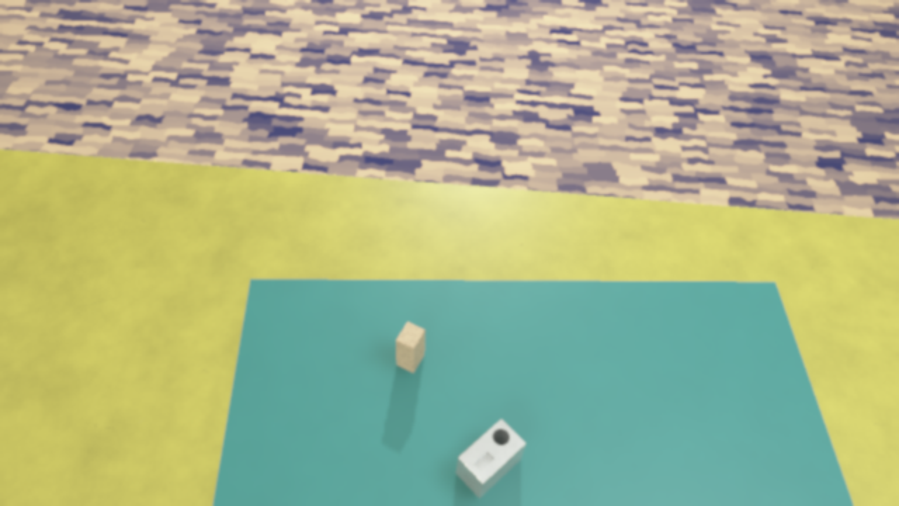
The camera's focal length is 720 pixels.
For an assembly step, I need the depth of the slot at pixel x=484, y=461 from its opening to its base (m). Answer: 0.004 m
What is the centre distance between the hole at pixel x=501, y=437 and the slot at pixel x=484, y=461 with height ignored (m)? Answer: 0.032 m
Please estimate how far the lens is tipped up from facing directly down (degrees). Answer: 36°
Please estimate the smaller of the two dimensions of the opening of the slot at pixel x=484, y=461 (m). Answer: 0.010 m
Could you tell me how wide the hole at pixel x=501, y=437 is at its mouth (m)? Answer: 0.018 m
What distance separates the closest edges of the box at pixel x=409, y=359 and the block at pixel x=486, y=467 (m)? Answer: 0.120 m
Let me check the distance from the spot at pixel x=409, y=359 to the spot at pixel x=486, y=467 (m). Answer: 0.155 m
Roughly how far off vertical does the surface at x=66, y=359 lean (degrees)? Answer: 90°
